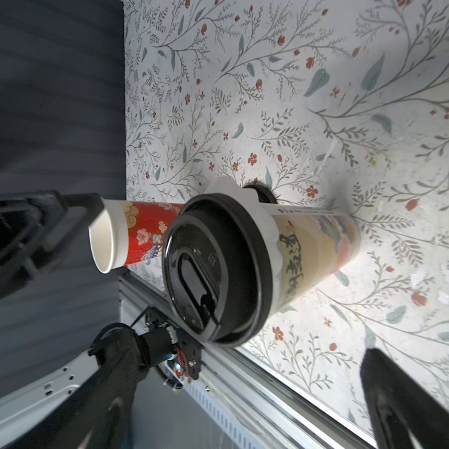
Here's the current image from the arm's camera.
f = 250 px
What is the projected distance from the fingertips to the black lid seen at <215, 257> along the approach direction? ~5.0 cm.
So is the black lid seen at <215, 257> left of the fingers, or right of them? Left.
